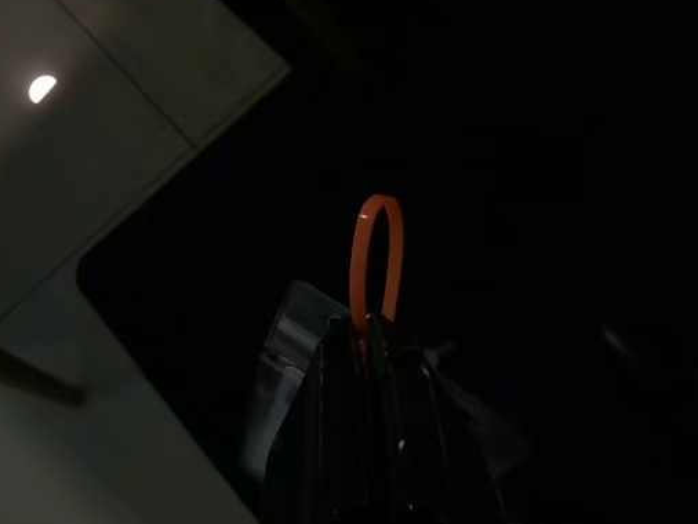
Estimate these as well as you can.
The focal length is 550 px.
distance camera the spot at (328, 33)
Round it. 73cm.
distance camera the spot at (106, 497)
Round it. 73cm.
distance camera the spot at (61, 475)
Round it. 74cm.
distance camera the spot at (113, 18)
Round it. 90cm.
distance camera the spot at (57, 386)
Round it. 70cm.
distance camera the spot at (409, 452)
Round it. 7cm.
